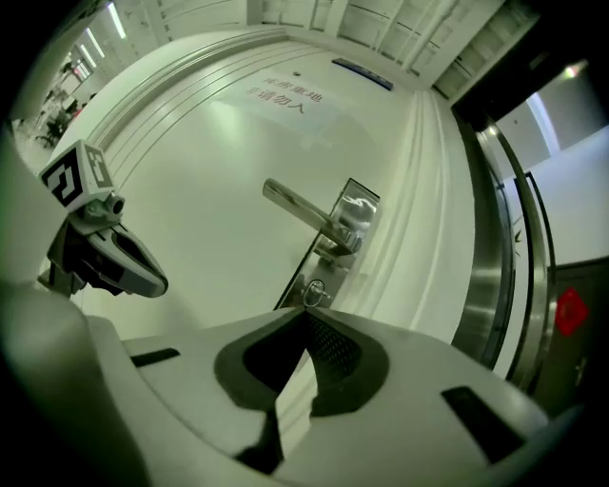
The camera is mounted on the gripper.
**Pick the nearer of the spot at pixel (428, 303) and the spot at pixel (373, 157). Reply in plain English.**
Looking at the spot at pixel (428, 303) and the spot at pixel (373, 157), the camera sits closer to the spot at pixel (428, 303).

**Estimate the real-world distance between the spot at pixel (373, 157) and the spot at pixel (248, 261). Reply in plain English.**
The vector from the spot at pixel (373, 157) to the spot at pixel (248, 261) has a length of 31.2 cm.

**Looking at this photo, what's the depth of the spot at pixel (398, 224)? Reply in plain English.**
From the lens, the spot at pixel (398, 224) is about 21.9 cm away.

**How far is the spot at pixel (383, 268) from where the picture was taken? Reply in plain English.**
The depth at the spot at pixel (383, 268) is 19.9 cm.

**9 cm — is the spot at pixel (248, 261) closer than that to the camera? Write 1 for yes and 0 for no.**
0

